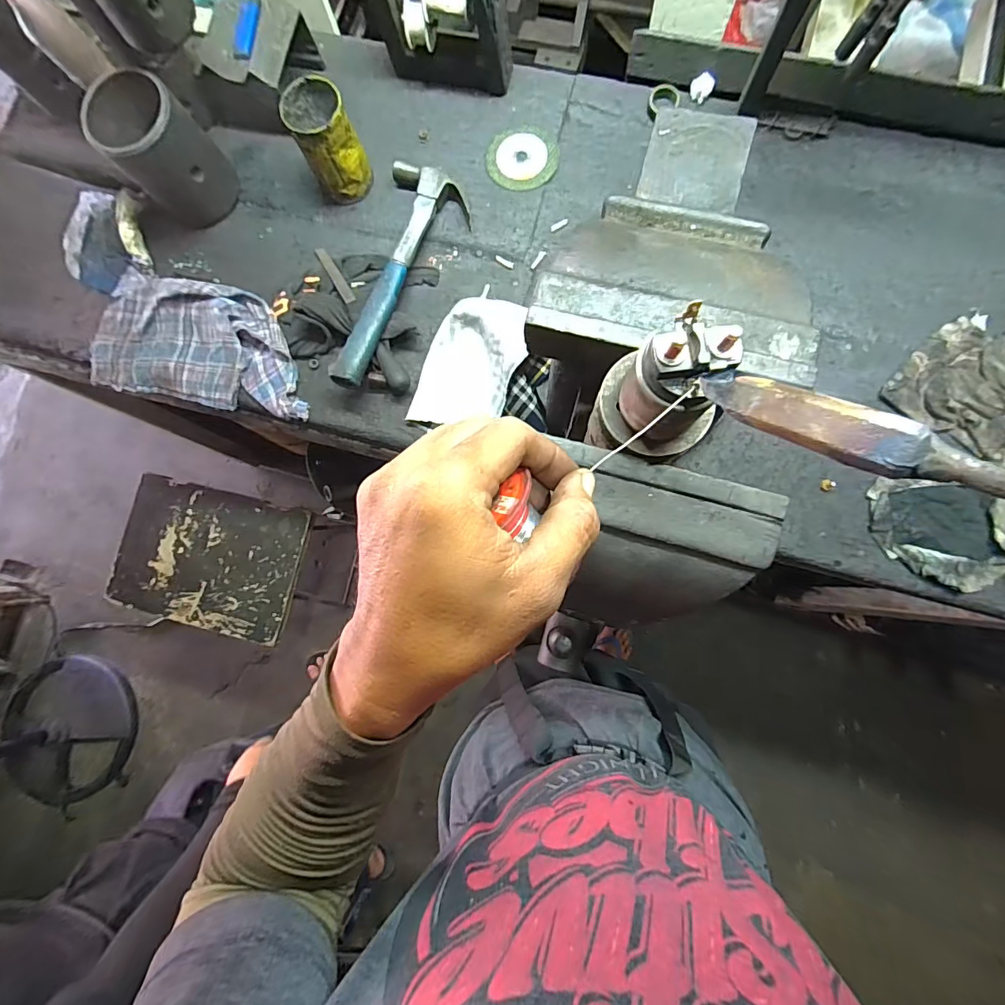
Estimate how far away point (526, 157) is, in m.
0.63
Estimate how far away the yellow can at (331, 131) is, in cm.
59.9
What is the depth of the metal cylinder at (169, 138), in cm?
60.1
